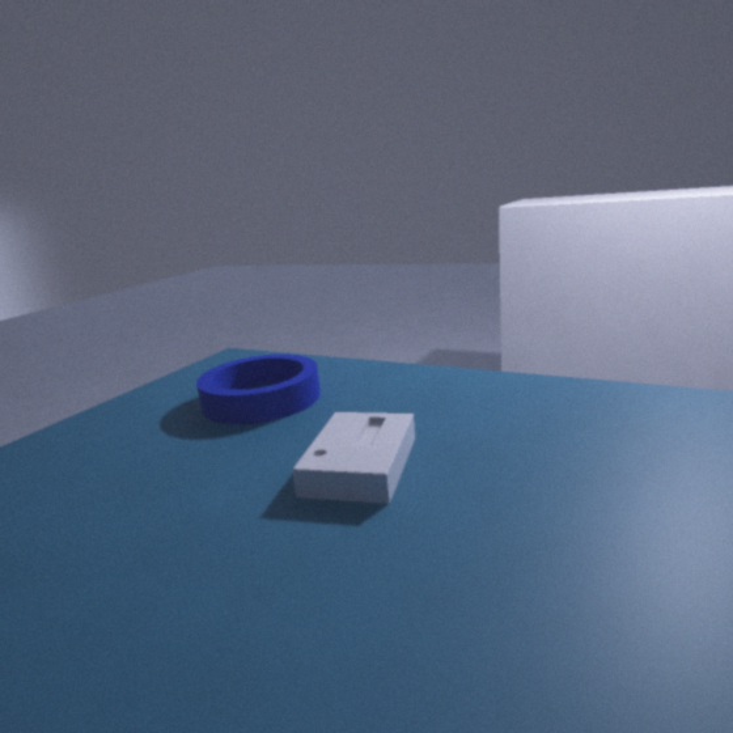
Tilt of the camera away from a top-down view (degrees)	71 degrees
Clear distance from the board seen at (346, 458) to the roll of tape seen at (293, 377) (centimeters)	6 cm
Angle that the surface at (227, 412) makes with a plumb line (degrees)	0 degrees
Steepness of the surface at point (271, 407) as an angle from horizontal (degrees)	90 degrees
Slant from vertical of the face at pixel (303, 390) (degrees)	0 degrees
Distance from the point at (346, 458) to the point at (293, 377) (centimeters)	14 cm
